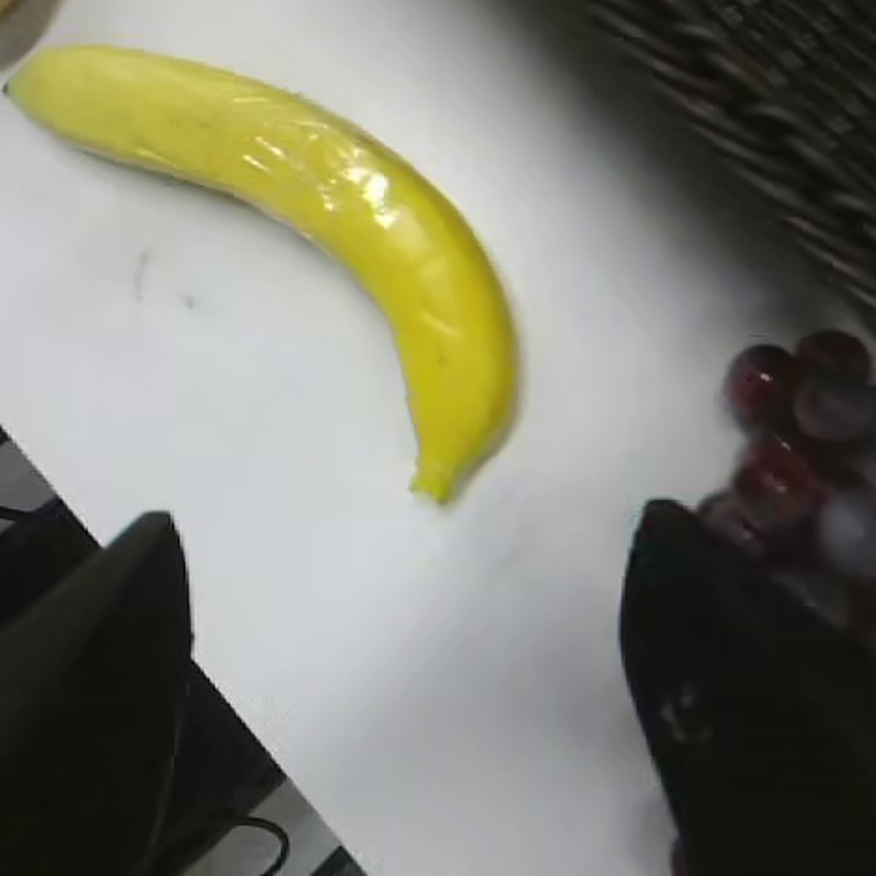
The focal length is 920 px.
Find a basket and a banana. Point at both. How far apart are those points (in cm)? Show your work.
Basket: at (863, 128), depth: about 23.8 cm
Banana: at (339, 182), depth: about 24.0 cm
Difference across the image: about 13.6 cm
Depth difference = 24.0 - 23.8 = 0.2 cm
Distance = sqrt(difference across the image^2 + depth difference^2) = sqrt(13.6^2 + 0.2^2) = 13.6 cm
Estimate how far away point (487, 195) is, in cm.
26.4
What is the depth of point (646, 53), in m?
0.191
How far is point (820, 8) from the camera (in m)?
0.242
